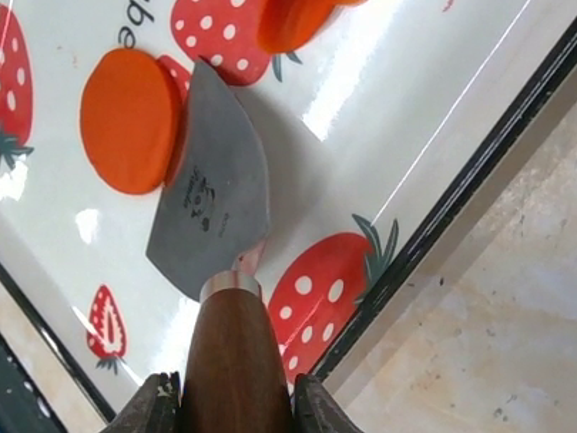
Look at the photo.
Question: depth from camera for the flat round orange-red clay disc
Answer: It's 10.6 in away.

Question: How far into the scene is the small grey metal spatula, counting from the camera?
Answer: The camera is 9.6 in from the small grey metal spatula.

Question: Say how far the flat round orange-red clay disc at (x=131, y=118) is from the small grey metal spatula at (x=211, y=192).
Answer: Close to 2.3 in.

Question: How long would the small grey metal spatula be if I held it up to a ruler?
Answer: Looks like 3.2 in.

